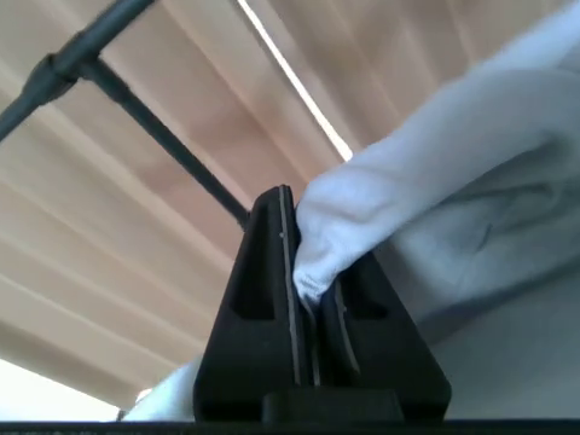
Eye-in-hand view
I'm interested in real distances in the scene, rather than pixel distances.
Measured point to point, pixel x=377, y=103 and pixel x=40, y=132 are 24.9 inches apart.
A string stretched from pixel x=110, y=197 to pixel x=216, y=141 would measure 11.3 inches.
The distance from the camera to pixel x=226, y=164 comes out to 30.3 inches.
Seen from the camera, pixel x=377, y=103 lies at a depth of 28.3 inches.
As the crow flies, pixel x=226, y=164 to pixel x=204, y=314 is 22.4 inches.
